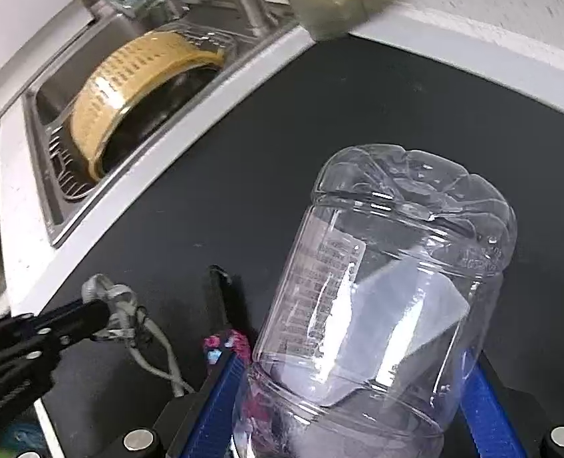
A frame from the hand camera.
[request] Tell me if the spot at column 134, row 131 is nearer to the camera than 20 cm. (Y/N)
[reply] N
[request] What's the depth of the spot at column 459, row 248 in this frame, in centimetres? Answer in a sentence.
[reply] In camera coordinates, the spot at column 459, row 248 has a depth of 9.2 cm.
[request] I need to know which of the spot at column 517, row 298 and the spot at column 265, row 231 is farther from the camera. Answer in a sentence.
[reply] As for the spot at column 517, row 298 and the spot at column 265, row 231, the farther away is the spot at column 265, row 231.
